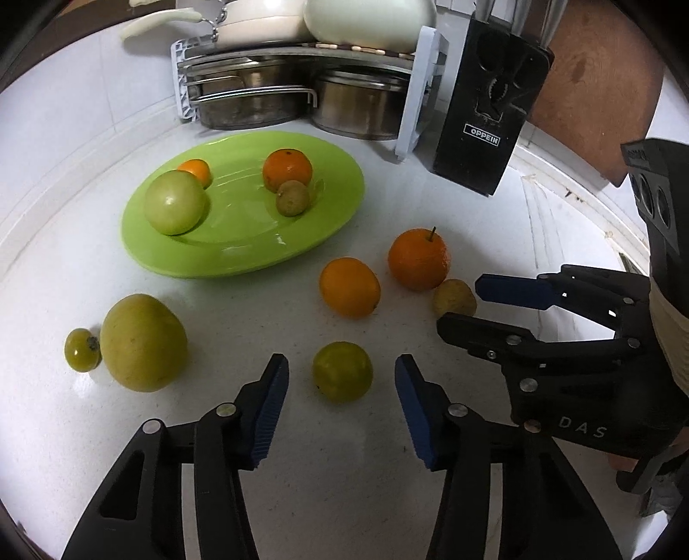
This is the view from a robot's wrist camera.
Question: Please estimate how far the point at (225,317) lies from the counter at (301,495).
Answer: Approximately 10.9 cm.

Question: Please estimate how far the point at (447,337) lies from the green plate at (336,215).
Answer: Approximately 11.3 cm.

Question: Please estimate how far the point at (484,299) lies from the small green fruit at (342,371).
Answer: Approximately 11.2 cm.

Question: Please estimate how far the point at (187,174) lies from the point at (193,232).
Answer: Approximately 4.7 cm.

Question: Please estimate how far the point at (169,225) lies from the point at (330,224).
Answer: Approximately 11.8 cm.

